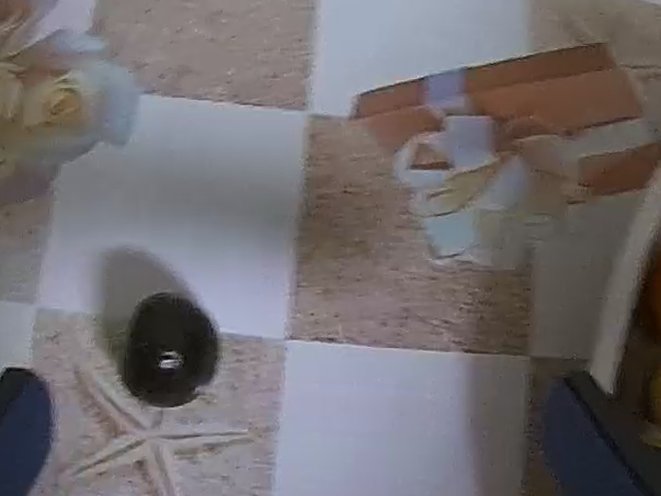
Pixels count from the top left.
Question: In which direction, left or right, would the dark round fruit at 167,365 need to slide to be horizontally centred in this wrist-camera image?
Answer: Right.

Question: Estimate the width of the dark round fruit at 167,365: is it above 5cm?
Answer: No.

